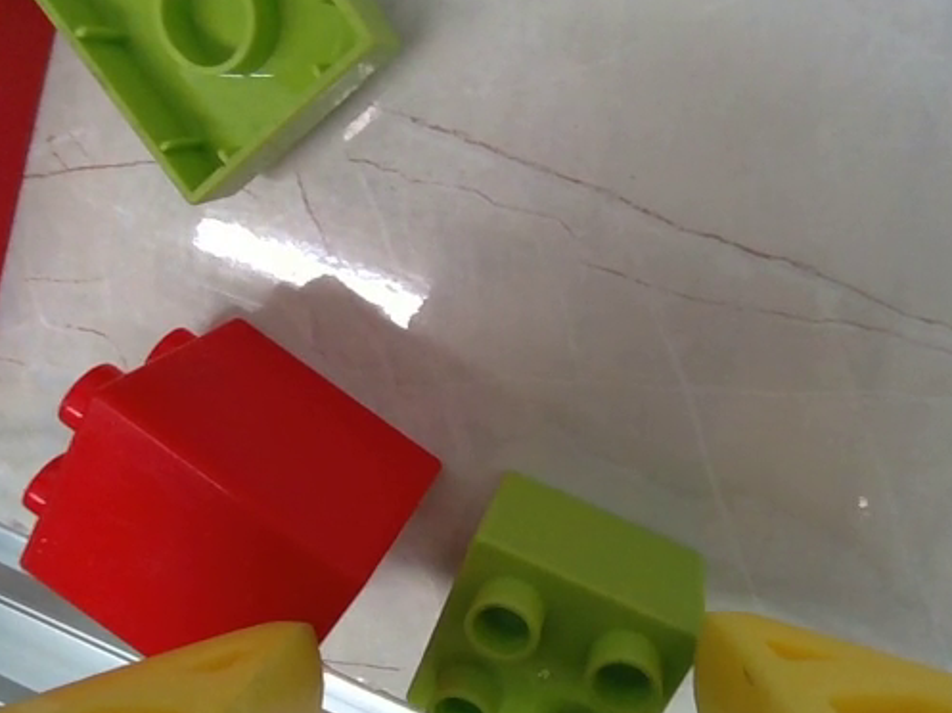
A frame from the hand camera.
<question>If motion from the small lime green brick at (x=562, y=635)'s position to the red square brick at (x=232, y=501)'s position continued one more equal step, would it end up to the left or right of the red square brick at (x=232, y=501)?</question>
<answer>Left.</answer>
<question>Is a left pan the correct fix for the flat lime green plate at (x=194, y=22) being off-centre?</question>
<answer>Yes.</answer>
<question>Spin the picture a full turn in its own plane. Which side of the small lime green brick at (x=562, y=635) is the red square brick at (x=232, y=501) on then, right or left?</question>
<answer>Left.</answer>
